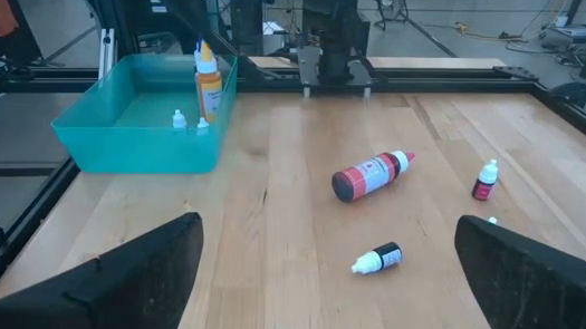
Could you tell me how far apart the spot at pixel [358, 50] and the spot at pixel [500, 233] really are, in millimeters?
581 mm

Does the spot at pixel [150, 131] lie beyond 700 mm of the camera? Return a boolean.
false

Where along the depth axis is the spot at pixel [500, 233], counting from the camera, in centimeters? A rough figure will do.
9 cm

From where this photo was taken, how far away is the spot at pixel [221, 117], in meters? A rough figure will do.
0.49 m

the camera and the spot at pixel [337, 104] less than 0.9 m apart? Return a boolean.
true

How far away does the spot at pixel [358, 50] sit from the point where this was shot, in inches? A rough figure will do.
25 in

